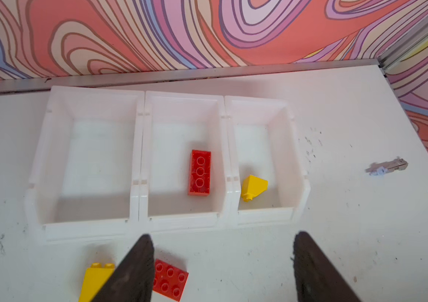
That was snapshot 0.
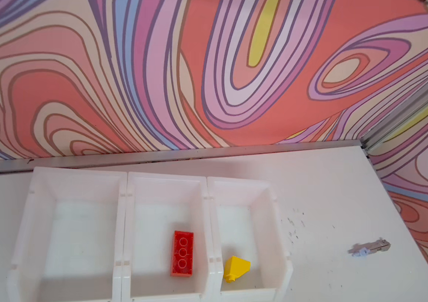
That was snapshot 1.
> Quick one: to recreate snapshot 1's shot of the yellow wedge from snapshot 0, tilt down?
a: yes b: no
b
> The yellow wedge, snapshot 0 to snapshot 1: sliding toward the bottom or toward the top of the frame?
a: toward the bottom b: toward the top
a
